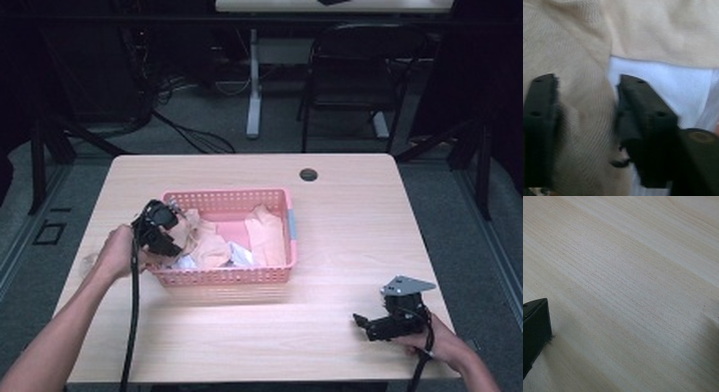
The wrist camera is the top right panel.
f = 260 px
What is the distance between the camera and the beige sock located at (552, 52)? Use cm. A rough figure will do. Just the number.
11
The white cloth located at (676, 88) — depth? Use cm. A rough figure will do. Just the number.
14
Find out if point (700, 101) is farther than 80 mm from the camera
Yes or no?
yes
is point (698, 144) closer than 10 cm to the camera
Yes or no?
yes
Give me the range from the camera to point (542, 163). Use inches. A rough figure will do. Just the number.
3
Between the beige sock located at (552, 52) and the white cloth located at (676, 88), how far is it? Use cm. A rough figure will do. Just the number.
7
